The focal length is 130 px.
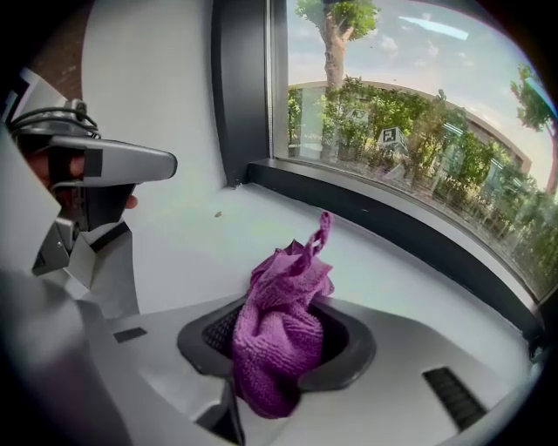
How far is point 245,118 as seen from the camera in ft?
0.758

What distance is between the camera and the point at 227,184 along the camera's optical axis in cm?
31.6

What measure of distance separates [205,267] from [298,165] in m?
0.257

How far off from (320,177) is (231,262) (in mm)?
189

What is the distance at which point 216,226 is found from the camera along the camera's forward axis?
0.655ft

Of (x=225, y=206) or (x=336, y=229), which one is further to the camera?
(x=225, y=206)

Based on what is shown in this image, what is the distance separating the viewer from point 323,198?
210 millimetres

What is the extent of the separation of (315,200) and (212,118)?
0.899 feet

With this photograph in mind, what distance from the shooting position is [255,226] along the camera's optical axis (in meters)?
0.198

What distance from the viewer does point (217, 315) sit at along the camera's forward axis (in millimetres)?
62

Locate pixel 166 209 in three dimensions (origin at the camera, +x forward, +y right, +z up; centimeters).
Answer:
(23.1, -24.2, 3.5)

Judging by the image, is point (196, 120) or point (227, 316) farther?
point (196, 120)

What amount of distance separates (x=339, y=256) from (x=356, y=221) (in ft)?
0.235

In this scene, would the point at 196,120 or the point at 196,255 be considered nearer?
the point at 196,255

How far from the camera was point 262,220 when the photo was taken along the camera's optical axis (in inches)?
8.21

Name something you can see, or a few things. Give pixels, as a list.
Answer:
- purple cloth (280,313)

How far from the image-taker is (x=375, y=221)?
0.166 meters

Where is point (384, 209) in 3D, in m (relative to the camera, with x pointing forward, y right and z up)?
(0.150, 0.143, 0.022)
